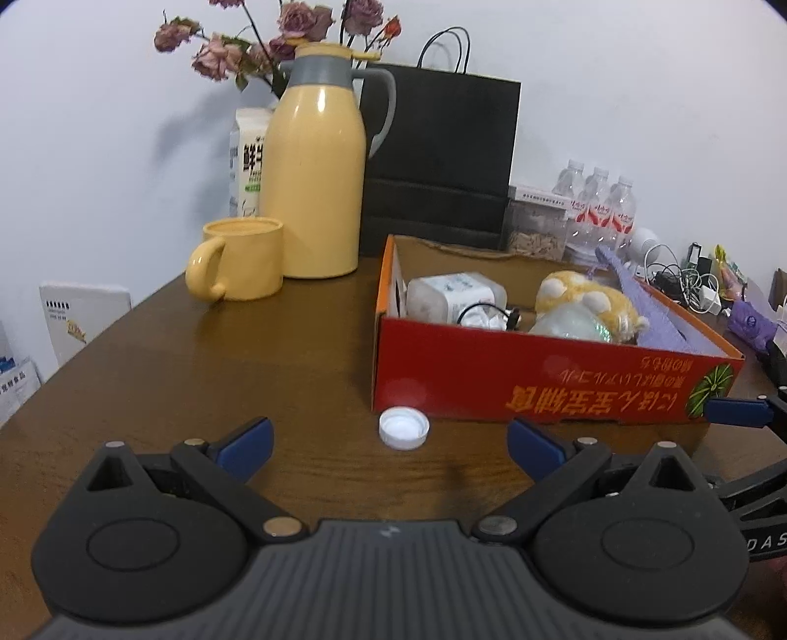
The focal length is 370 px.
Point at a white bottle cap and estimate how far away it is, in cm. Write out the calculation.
Location: (403, 425)
Edges: (379, 428), (429, 428)
Apparent size = 429 - 379 = 50 px
True size ~ 3.0 cm
Depth = focal length * true size / apparent size = 370 * 3.0 / 50 = 22.2 cm
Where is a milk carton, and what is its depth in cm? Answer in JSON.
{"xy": [247, 136], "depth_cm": 44.9}
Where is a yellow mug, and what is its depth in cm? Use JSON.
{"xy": [236, 263], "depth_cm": 35.8}
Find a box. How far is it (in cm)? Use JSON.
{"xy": [441, 369], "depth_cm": 21.5}
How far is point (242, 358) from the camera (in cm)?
27.9
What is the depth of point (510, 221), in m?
0.572
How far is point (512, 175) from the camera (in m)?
0.641
